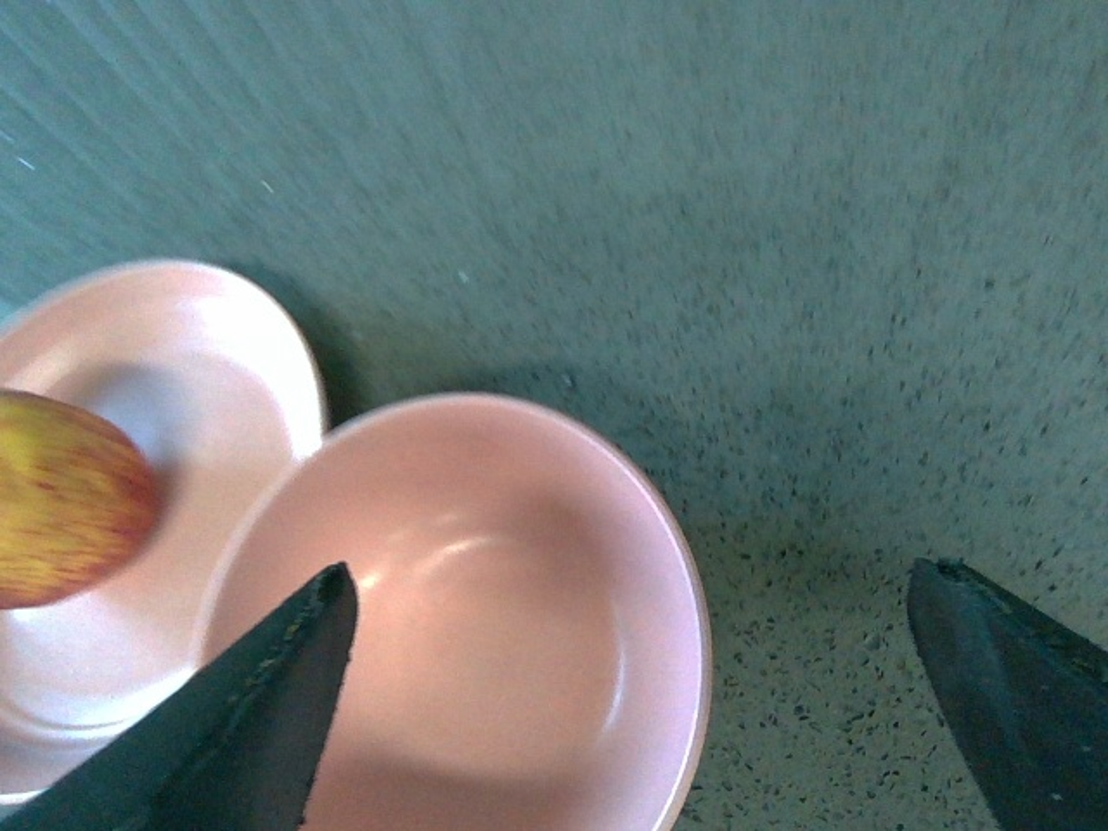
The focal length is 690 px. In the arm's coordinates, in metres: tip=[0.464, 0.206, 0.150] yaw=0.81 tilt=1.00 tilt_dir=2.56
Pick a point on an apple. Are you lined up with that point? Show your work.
Apple: pixel (61, 504)
Spot straight below the gripper: (669, 647)
Error right in the picture: about -0.192 m
Error up in the picture: about 0.048 m
Picture right, in the arm's axes = (cos(yaw), sin(yaw)) = (cos(0.81), sin(0.81)) = (0.689, 0.724)
Picture up, in the arm's axes = (-sin(yaw), cos(yaw)) = (-0.724, 0.689)
Move = error right * picture right + error up * picture up = -0.192 * (0.689, 0.724) + 0.048 * (-0.724, 0.689) = (-0.167, -0.106) m
Goal = tip + move = (0.464, 0.206) + (-0.167, -0.106) = (0.297, 0.100) m
Length of the move = sqrt((-0.167)^2 + (-0.106)^2) = 0.198 m
Lined up (within 0.02 m)? 0.198 >= 0.02, so no
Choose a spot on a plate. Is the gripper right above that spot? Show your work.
Plate: pixel (175, 345)
Spot straight below the gripper: (669, 647)
Error right in the picture: about -0.210 m
Error up in the picture: about 0.137 m
Picture right, in the arm's axes = (cos(yaw), sin(yaw)) = (cos(0.81), sin(0.81)) = (0.689, 0.724)
Picture up, in the arm's axes = (-sin(yaw), cos(yaw)) = (-0.724, 0.689)
Move = error right * picture right + error up * picture up = -0.210 * (0.689, 0.724) + 0.137 * (-0.724, 0.689) = (-0.244, -0.058) m
Goal = tip + move = (0.464, 0.206) + (-0.244, -0.058) = (0.220, 0.148) m
Length of the move = sqrt((-0.244)^2 + (-0.058)^2) = 0.251 m
Lined up (within 0.02 m)? 0.251 >= 0.02, so no
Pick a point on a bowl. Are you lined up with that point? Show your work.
Bowl: pixel (466, 606)
Spot straight below the gripper: (669, 647)
Error right in the picture: about -0.071 m
Error up in the picture: about 0.021 m
Picture right, in the arm's axes = (cos(yaw), sin(yaw)) = (cos(0.81), sin(0.81)) = (0.689, 0.724)
Picture up, in the arm's axes = (-sin(yaw), cos(yaw)) = (-0.724, 0.689)
Move = error right * picture right + error up * picture up = -0.071 * (0.689, 0.724) + 0.021 * (-0.724, 0.689) = (-0.064, -0.037) m
Goal = tip + move = (0.464, 0.206) + (-0.064, -0.037) = (0.400, 0.169) m
Length of the move = sqrt((-0.064)^2 + (-0.037)^2) = 0.074 m
Lined up (within 0.02 m)? 0.074 >= 0.02, so no
